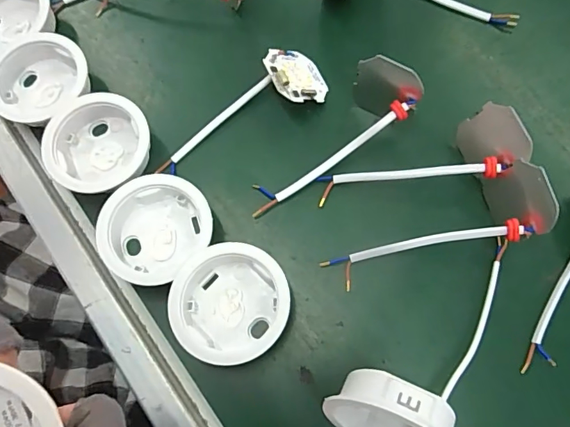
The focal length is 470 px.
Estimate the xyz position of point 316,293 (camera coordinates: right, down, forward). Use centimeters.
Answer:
(2.1, 5.3, 30.2)

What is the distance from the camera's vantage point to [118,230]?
0.316 meters

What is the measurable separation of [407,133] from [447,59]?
0.225ft

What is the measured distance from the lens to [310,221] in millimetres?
318

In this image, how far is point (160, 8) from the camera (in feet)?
1.283

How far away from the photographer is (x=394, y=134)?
1.106ft

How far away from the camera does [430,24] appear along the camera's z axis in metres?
0.358

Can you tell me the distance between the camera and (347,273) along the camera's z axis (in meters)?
0.302

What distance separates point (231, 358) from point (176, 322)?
0.042 meters

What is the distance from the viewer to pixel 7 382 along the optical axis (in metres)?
0.174

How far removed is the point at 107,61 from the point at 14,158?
10.3 centimetres

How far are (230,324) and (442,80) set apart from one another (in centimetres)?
23.4

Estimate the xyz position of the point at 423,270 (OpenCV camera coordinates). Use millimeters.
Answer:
(92, 38, 303)

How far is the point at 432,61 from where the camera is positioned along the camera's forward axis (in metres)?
0.349

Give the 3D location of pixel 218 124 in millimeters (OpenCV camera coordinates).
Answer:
(-49, -65, 349)

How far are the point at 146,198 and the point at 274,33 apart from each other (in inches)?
6.64

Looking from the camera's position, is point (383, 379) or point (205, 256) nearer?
point (383, 379)

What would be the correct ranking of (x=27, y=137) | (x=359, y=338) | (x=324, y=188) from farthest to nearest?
1. (x=27, y=137)
2. (x=324, y=188)
3. (x=359, y=338)

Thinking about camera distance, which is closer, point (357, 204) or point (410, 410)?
point (410, 410)

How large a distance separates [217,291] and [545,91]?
0.278 m

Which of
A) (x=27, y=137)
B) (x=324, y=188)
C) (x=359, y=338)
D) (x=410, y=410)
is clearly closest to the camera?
(x=410, y=410)

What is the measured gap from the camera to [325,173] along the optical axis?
321 mm

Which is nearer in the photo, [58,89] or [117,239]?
[117,239]
